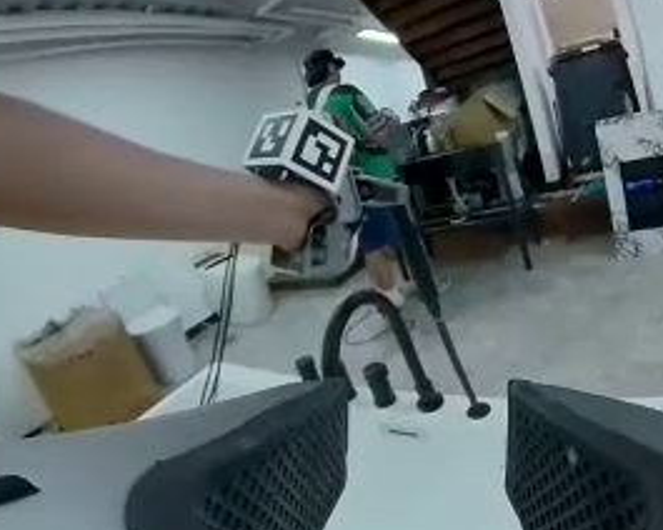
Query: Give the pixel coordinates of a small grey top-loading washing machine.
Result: Small grey top-loading washing machine not found
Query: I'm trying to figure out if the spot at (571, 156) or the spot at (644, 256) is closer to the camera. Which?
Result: The spot at (644, 256)
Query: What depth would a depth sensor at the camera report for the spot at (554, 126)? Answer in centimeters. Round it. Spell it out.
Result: Two hundred forty-four centimetres
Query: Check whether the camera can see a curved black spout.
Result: Yes
